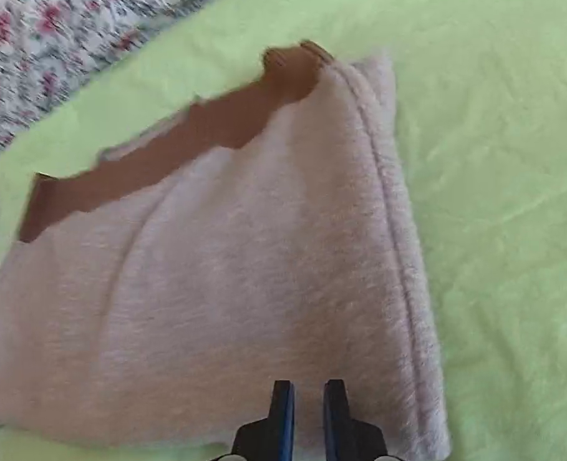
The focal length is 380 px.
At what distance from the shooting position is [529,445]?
0.086m

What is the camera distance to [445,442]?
93mm

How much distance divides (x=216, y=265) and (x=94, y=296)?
0.335 ft

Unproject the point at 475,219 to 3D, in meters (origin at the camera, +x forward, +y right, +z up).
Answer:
(0.149, 0.081, 0.007)

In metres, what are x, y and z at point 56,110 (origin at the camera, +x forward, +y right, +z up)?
(0.484, -0.338, 0.191)

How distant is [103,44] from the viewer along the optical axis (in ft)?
1.329

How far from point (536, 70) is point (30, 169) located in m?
0.625

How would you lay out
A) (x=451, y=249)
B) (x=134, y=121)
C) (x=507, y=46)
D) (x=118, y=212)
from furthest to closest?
(x=134, y=121) > (x=118, y=212) > (x=507, y=46) > (x=451, y=249)

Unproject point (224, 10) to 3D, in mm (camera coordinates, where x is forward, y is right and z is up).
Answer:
(369, -66, 244)

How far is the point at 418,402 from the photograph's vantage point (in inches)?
3.85

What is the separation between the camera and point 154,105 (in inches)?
15.78

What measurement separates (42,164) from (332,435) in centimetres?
57.6

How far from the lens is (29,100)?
1.564 feet

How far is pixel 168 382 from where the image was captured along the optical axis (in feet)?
0.549

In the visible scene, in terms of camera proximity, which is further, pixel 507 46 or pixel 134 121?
pixel 134 121

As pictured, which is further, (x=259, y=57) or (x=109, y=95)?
(x=109, y=95)

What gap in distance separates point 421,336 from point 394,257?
32 millimetres

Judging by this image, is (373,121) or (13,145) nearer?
(373,121)

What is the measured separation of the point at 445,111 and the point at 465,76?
36mm

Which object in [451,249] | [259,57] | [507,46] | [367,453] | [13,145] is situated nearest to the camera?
[367,453]

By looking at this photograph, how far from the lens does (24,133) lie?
0.510 m

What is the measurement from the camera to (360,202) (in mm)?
152

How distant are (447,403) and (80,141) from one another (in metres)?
0.520
